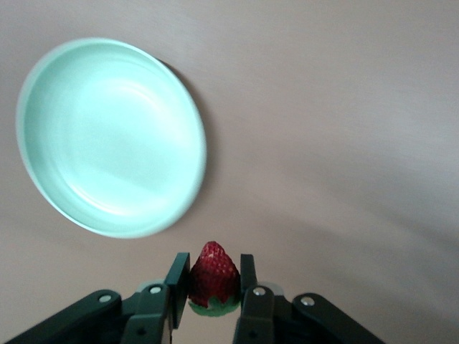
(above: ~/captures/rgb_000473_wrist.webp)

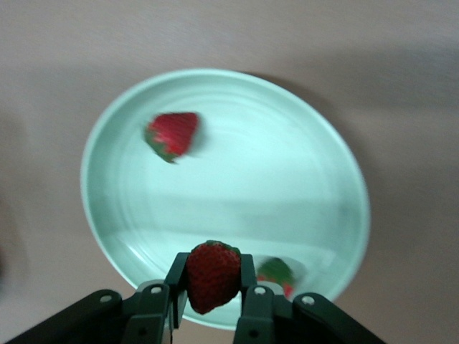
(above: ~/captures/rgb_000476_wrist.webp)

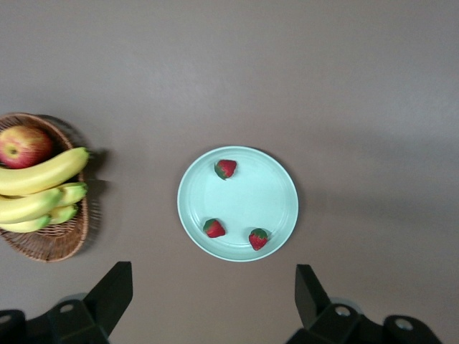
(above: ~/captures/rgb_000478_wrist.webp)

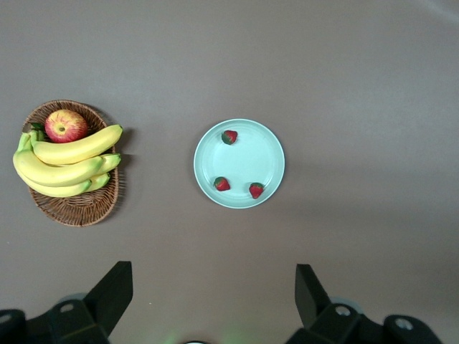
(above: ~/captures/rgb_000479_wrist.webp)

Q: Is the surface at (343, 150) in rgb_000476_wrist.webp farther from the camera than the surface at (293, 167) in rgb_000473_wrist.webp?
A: No
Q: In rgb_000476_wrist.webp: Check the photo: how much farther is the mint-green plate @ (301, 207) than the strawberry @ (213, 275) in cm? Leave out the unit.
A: 6.2
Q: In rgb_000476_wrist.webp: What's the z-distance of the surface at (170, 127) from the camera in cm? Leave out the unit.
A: 17.1
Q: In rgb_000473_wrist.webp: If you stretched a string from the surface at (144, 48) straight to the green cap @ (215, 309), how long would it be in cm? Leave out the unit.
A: 24.7
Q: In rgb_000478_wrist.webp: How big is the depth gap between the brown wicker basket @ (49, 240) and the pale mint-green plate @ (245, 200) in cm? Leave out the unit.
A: 7.1
